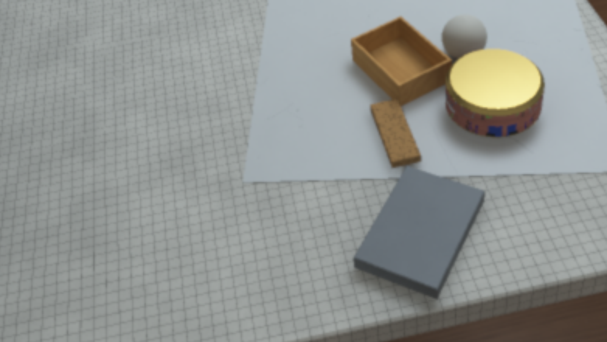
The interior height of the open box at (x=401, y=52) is 2.4cm.
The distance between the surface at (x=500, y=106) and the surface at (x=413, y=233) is 14.0cm.
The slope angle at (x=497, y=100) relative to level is 1°.
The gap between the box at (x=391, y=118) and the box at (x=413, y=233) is 1.1cm.
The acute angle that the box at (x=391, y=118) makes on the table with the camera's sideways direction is 79°.
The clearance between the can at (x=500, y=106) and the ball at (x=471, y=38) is 1.2cm.
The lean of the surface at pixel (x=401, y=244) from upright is 90°.
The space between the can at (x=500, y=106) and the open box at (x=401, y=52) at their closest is 0.7cm.
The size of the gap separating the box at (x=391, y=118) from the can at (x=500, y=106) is 3.9cm.
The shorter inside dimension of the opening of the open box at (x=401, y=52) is 5.3cm.
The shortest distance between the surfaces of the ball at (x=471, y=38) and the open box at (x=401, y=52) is 1.2cm.
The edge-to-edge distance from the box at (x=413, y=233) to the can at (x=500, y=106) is 6.4cm.
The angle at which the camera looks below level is 48°.
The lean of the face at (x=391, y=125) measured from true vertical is 90°.
